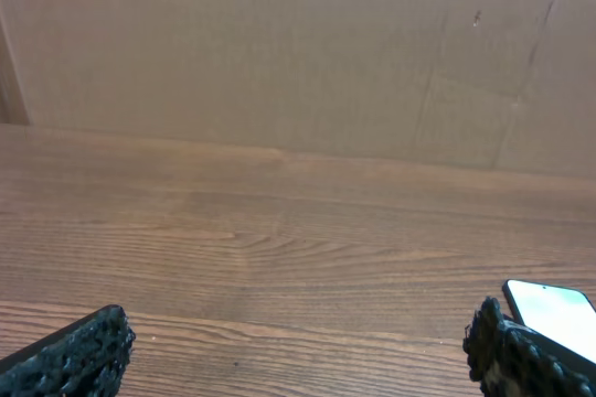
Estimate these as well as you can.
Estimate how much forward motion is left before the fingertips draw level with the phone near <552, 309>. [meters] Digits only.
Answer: 0.178
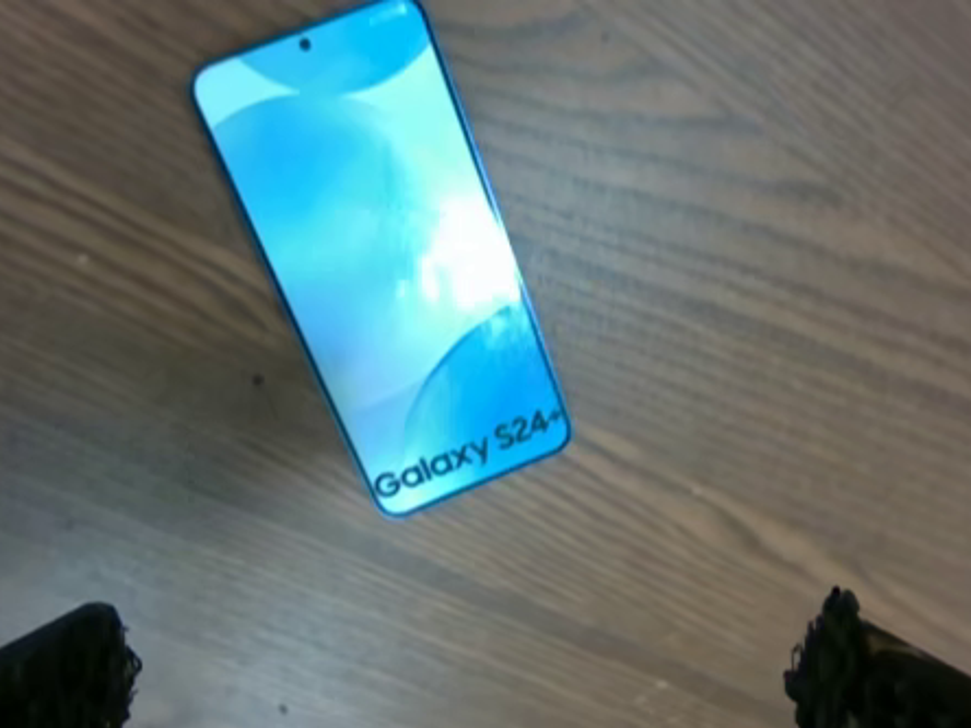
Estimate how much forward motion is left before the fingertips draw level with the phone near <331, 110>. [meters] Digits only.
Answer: 0.158
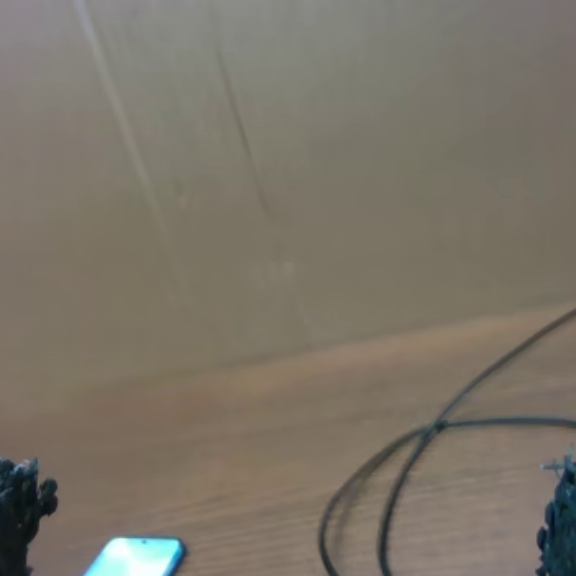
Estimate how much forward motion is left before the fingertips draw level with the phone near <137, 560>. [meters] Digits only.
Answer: 0.209
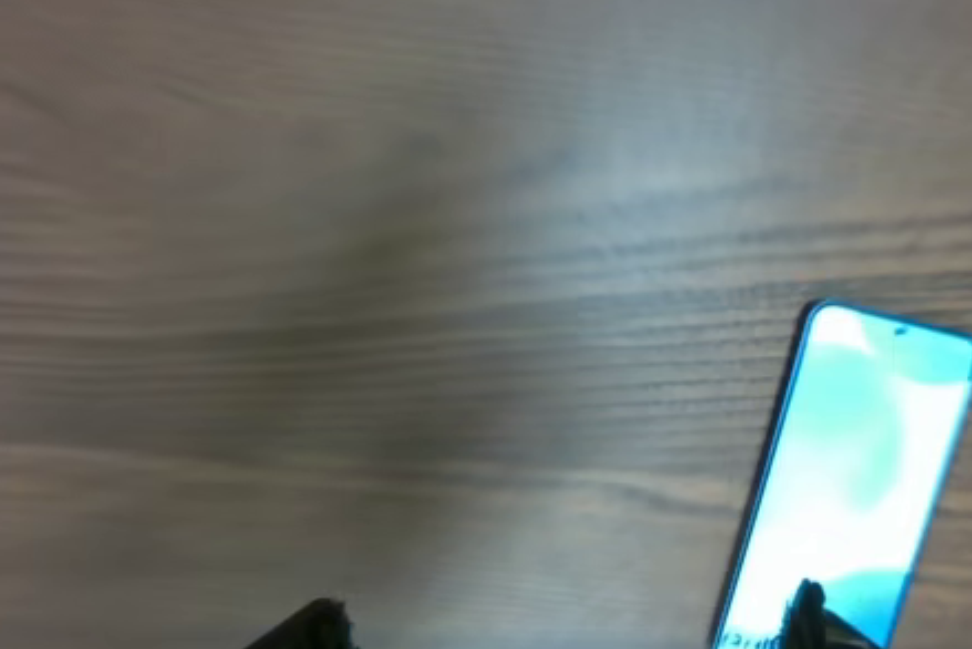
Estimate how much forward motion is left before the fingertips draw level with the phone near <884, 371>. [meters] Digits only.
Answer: 0.184
